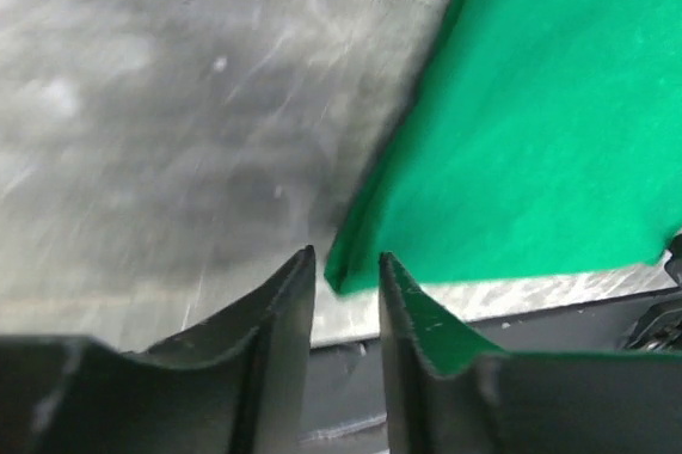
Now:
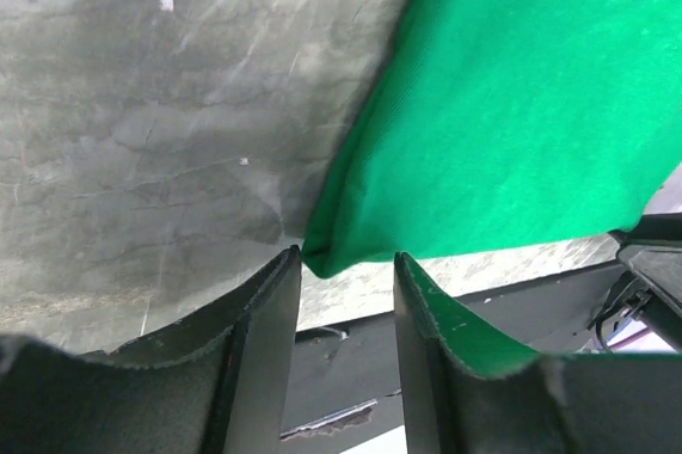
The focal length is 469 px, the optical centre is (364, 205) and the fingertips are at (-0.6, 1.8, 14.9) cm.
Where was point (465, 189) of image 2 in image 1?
[479, 223]
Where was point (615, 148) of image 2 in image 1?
[633, 188]
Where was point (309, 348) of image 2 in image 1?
[330, 360]
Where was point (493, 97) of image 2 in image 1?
[507, 141]
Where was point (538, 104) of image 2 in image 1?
[552, 147]
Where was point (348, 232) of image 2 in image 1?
[365, 256]
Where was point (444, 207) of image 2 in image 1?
[458, 238]
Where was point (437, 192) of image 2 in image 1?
[452, 225]
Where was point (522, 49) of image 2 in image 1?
[534, 101]
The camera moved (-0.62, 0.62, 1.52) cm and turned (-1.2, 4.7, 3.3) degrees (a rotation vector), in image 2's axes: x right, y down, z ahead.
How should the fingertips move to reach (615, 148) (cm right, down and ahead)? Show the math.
Same point in image 1: (633, 188)
Lens distortion: small
Corrected for the turn = (633, 188) rotated by (1.2, -4.7, -3.3) degrees = (583, 165)
Shift in x = 583 − 615 = -32 px
Pixels from centre = 583 − 364 = 219 px
Depth = (focal length × move right − pixels from centre × move ahead) ÷ shift = (469 × (-0.62) − 219 × 1.52) ÷ (-32) = (-290.78 − 332.88) ÷ (-32) = -623.66 ÷ (-32) = 19.5 cm
Right of the camera = (x − centre x) × depth ÷ focal length = (615 − 364) × 19.5 ÷ 469 = 10.4 cm
Down from the camera = (y − centre y) × depth ÷ focal length = (148 − 205) × 19.5 ÷ 469 = -2.4 cm
From the fingertips = (right, down, depth) − fingertips = (10.4, -2.4, 19.5) − (-0.6, 1.8, 14.9) = (11.0, -4.2, 4.6) cm
Would the fingertips close on that exact spot? no
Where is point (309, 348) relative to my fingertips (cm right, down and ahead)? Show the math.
Same point in image 1: (330, 360)
Lens distortion: small
Corrected for the turn = (330, 360) rotated by (1.2, -4.7, -3.3) degrees = (300, 353)
Shift in x = 300 − 309 = -9 px, too small to triangulate
Depth ≈ 19.8 cm
Right of the camera = (x − centre x) × depth ÷ focal length = (309 − 364) × 19.8 ÷ 469 = -2.3 cm
Down from the camera = (y − centre y) × depth ÷ focal length = (348 − 205) × 19.8 ÷ 469 = 6.0 cm
From the fingertips = (right, down, depth) − fingertips = (-2.3, 6.0, 19.8) − (-0.6, 1.8, 14.9) = (-1.7, 4.2, 4.9) cm
Would the fingertips close on that exact spot? no
